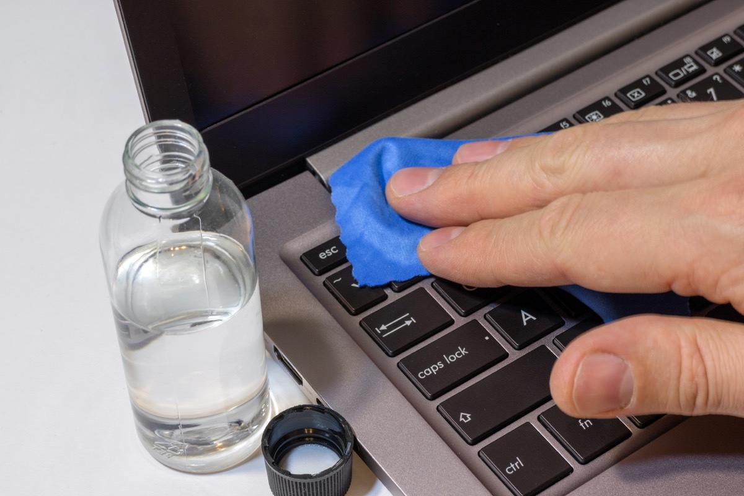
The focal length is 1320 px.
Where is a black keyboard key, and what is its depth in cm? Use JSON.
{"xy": [501, 395], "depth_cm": 36.6}
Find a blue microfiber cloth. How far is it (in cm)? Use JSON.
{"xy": [402, 235], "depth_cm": 39.8}
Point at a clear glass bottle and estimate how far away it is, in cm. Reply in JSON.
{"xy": [186, 302], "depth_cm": 35.4}
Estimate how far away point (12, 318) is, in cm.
40.7
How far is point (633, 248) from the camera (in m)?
0.363
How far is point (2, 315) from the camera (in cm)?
40.8
